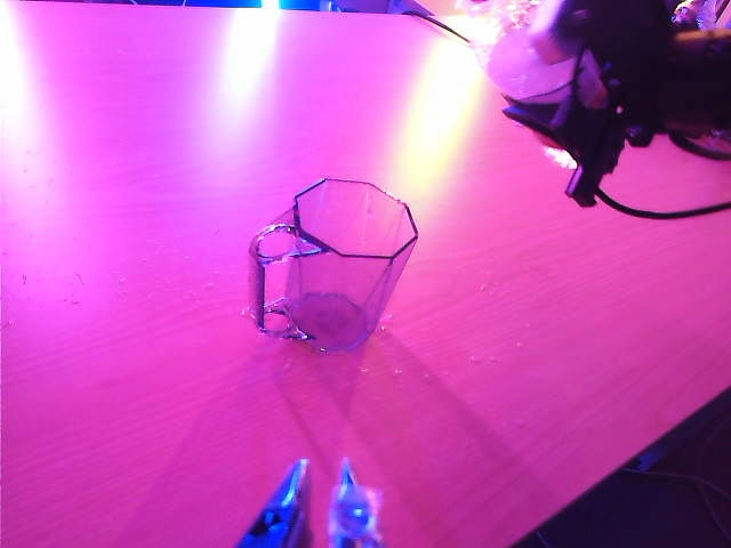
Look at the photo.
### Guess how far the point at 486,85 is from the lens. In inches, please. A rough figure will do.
34

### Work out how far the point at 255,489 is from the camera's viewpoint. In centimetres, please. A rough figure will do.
30

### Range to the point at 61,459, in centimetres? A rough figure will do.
28

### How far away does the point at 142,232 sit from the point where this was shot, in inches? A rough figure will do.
17

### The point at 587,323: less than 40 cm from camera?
no

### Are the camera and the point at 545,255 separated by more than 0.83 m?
no

